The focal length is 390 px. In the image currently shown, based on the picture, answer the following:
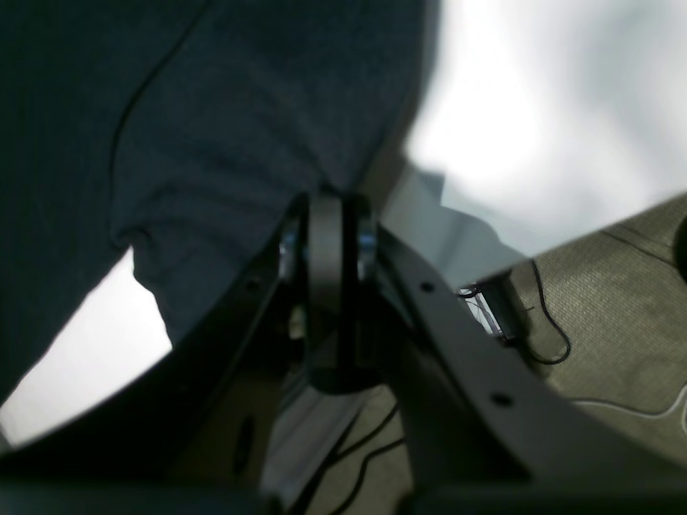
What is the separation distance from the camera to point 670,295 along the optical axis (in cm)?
71.4

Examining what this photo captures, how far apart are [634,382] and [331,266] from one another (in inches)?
37.18

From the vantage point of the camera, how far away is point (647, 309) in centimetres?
73.8

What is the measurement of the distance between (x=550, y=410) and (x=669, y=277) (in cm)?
85.6

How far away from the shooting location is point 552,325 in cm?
82.4

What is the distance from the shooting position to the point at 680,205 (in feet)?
2.19

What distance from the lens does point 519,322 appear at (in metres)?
0.82

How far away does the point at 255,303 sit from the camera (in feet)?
0.26

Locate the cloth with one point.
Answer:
[59, 142]

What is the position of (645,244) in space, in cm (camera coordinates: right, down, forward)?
(54.2, -2.2, 70.7)

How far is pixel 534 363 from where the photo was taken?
2.842 feet

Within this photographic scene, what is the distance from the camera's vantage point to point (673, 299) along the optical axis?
2.345ft

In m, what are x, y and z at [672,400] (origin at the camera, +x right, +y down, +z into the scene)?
(0.644, 0.280, 0.769)

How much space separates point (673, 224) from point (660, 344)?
0.23 meters
